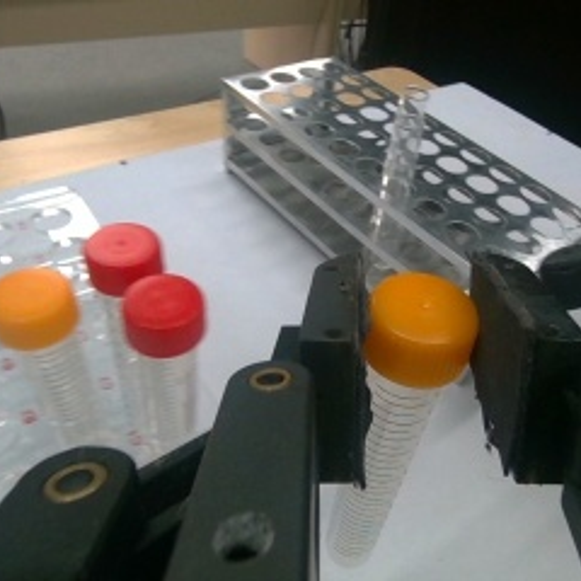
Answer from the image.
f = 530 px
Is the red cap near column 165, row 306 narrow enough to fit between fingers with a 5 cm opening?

yes

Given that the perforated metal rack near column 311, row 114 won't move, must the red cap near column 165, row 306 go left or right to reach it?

right

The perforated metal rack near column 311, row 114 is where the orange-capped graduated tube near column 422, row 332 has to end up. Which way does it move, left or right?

left

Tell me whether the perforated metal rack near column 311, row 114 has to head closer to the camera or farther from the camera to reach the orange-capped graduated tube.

closer

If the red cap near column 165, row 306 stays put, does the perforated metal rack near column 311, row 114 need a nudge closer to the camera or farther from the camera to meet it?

closer

